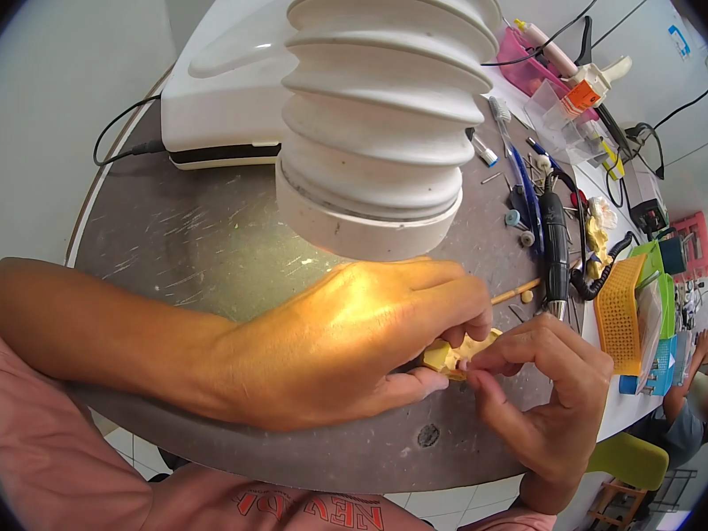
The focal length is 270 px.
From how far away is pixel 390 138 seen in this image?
0.054 meters

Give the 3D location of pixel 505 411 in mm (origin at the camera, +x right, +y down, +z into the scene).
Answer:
(85, 81, 119)

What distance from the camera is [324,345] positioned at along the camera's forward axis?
96 millimetres

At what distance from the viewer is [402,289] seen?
0.107 meters

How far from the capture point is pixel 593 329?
0.235 meters

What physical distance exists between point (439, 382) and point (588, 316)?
0.254m

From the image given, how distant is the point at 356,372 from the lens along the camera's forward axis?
0.095m

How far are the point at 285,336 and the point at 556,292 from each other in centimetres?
21.5

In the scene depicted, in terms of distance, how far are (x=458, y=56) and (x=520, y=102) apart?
359 mm

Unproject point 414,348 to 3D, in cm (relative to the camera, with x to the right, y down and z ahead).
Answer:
(2.2, 3.1, 9.6)

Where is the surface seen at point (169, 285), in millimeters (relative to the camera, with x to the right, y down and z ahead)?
(-117, 13, 144)

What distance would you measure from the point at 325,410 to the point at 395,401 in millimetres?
41

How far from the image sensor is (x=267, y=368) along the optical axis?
0.324ft

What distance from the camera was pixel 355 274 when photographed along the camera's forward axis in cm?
10.8

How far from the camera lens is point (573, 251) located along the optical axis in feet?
0.762

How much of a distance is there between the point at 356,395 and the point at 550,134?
1.270 feet

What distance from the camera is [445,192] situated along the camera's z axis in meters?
0.070
